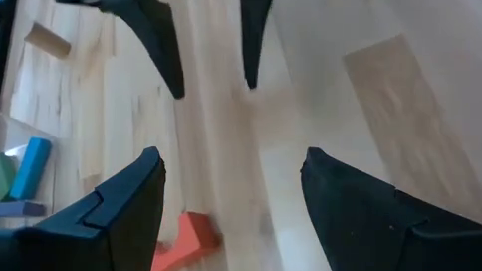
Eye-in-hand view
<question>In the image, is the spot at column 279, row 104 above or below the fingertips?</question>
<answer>Above</answer>
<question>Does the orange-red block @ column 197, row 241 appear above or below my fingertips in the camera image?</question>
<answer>Below</answer>
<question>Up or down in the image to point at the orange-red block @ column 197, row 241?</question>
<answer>Down</answer>
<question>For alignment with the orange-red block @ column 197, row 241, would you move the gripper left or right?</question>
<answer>Left</answer>
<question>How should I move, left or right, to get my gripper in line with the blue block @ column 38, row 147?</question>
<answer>Left</answer>
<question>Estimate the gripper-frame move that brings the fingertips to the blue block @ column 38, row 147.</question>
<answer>21.5 cm left; 12.5 cm down; 26.1 cm forward</answer>
